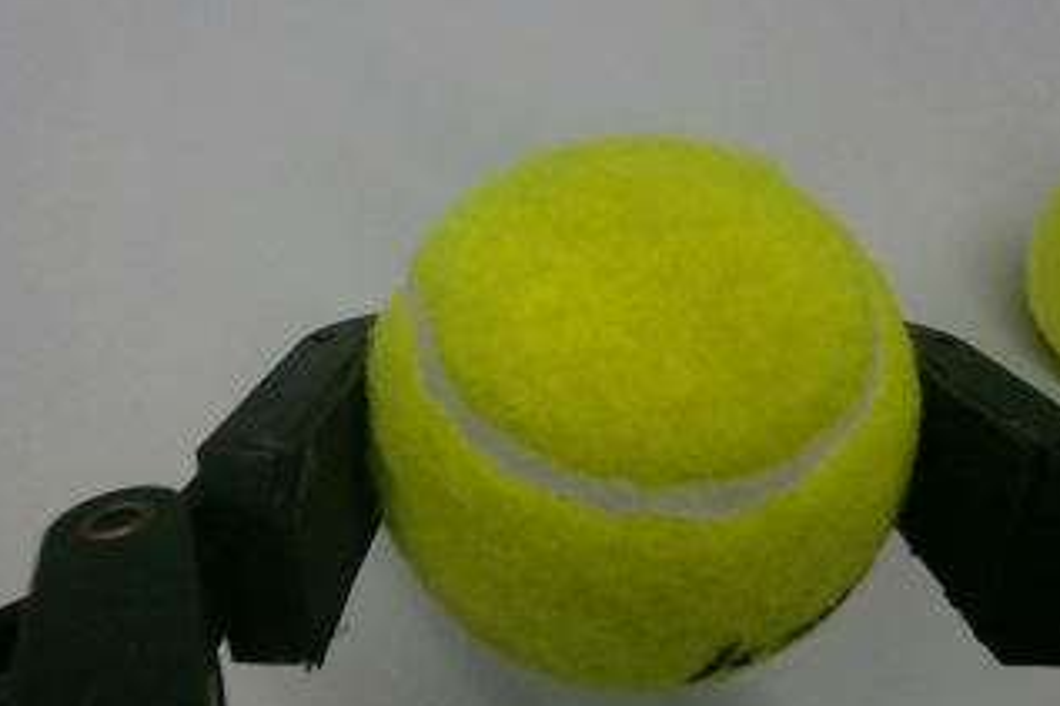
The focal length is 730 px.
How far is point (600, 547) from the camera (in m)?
0.066
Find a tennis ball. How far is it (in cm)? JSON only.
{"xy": [647, 396], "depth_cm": 6.8}
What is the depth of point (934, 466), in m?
0.084
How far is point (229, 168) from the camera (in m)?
0.192
